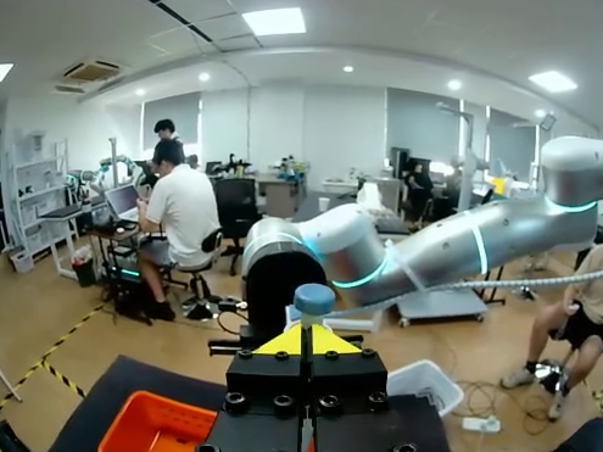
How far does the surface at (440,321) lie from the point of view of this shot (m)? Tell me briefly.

Approximately 1.71 m.

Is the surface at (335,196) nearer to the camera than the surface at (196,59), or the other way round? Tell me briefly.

The surface at (335,196).

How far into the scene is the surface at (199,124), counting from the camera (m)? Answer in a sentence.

That's 4.74 m.

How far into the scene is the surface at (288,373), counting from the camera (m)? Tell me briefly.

About 0.08 m from the camera.

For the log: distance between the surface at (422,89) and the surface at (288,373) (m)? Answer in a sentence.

They're about 5.35 m apart.

